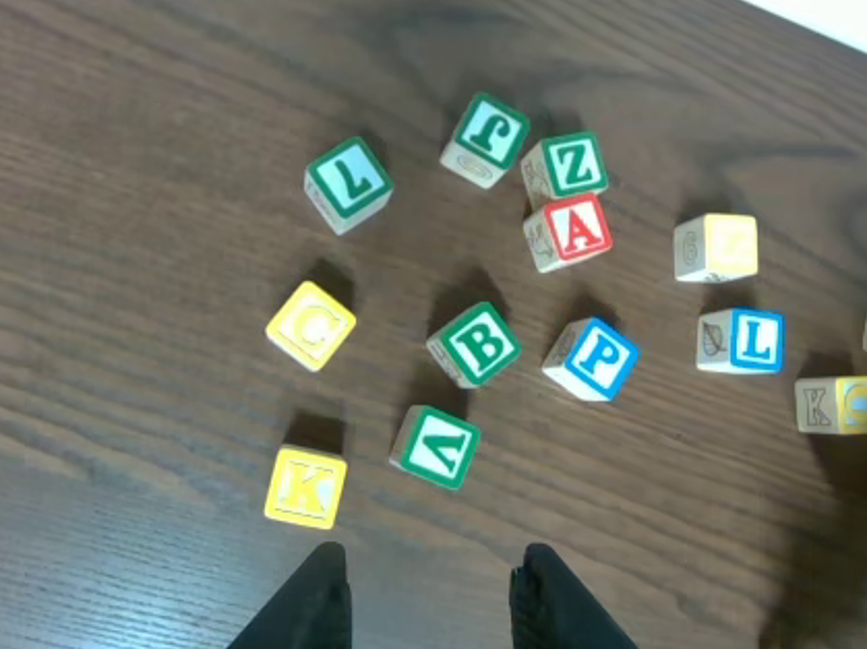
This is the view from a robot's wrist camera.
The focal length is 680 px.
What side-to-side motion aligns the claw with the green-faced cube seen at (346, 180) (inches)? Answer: About 1.4 in to the left.
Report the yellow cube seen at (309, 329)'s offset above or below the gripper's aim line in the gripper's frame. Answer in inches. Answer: The TCP, moving up or down in the gripper's frame to center on the yellow cube seen at (309, 329), needs to go 2.1 in down.
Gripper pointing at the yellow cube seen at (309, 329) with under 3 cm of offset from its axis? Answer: nope
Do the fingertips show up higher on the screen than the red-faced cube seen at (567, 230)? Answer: Nope.
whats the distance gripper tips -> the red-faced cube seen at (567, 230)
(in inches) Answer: Roughly 10.1 in.
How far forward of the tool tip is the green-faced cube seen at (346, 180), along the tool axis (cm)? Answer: Looks like 23.5 cm.
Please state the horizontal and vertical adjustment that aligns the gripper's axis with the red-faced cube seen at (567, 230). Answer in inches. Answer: It's 2.7 in to the right and 0.9 in down.
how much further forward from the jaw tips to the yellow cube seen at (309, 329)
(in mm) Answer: About 198 mm.
